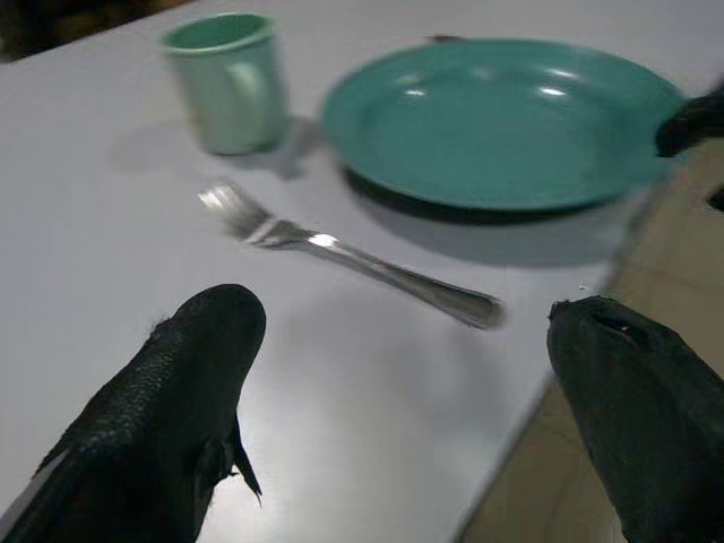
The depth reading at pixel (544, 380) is 8 inches.
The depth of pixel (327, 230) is 11 inches.
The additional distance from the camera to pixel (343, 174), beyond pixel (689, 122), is 4 inches.
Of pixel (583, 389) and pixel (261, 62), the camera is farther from pixel (261, 62).
